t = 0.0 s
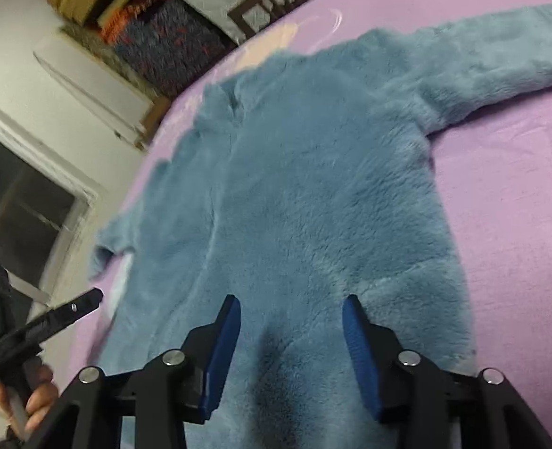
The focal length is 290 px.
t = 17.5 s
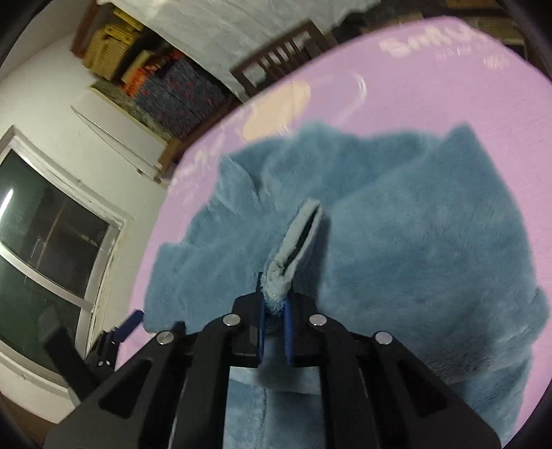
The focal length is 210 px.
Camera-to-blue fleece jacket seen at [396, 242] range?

11.3 centimetres.

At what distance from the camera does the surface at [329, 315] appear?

12.0 centimetres.

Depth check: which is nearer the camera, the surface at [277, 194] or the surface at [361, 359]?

The surface at [361, 359].

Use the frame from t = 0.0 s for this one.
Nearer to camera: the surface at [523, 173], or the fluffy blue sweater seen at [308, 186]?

The surface at [523, 173].

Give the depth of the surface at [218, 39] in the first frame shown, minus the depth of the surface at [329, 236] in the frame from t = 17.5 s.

105.4 centimetres.

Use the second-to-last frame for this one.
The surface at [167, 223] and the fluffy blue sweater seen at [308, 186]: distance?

18.9 centimetres.

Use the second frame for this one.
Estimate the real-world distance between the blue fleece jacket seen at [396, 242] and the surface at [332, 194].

6.7 centimetres.

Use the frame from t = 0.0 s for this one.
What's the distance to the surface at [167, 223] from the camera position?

30.7 centimetres.

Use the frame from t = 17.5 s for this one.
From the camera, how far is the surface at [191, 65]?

89.0 centimetres.

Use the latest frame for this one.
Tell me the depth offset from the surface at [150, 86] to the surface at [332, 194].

-84.2 centimetres.

